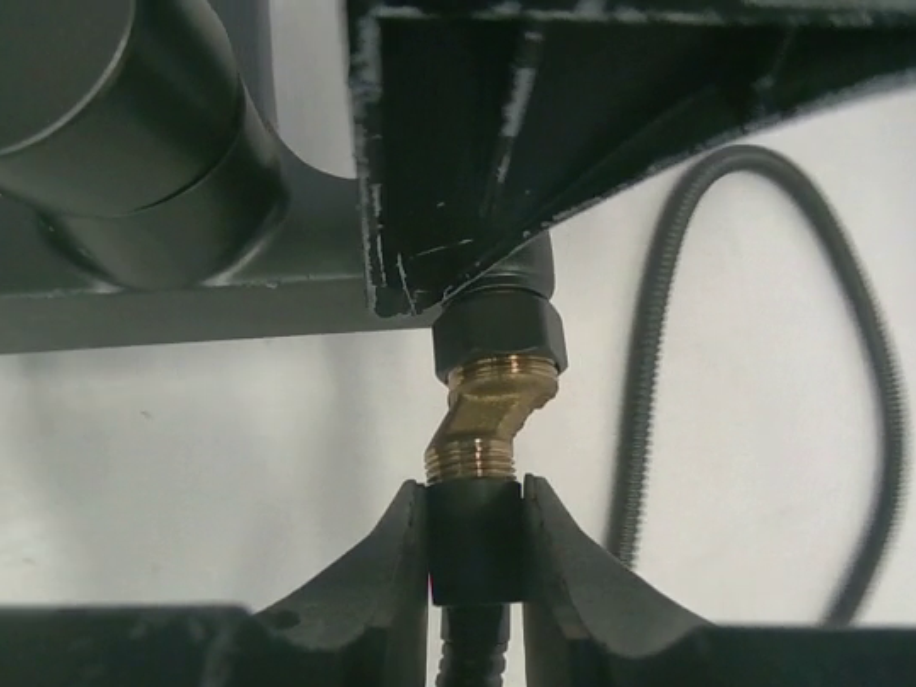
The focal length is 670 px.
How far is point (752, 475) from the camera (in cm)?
35.5
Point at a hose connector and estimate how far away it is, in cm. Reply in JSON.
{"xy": [474, 546], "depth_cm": 13.3}
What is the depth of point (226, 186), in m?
0.128
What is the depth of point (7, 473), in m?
0.199
